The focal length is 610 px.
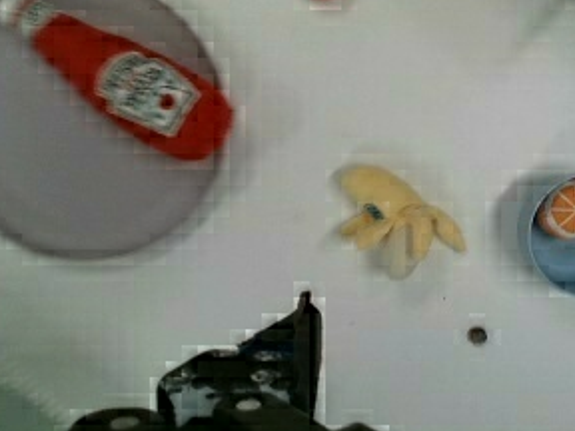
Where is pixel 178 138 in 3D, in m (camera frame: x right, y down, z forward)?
(-0.085, -0.061, 0.494)

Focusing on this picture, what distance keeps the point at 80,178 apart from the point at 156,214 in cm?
6.7

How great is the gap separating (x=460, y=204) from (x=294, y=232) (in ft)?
0.490

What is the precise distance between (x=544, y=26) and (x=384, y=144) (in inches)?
6.92

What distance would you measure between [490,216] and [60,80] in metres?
0.383

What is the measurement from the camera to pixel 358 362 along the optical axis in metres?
0.534

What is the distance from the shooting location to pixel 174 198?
54.1 centimetres

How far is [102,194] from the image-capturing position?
0.532 meters

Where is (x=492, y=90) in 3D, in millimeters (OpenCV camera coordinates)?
(181, -111, 533)

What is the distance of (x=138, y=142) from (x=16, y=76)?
0.114m

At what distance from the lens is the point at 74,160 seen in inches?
20.89

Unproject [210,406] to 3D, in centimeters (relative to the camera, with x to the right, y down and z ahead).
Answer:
(-1.3, 3.3, 10.8)

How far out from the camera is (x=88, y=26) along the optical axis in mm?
511

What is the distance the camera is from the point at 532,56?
1.740 ft

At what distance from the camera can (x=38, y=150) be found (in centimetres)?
53.2

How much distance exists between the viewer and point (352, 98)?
544mm

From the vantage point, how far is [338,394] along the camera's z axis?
21.05 inches

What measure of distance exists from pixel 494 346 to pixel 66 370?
37.0cm
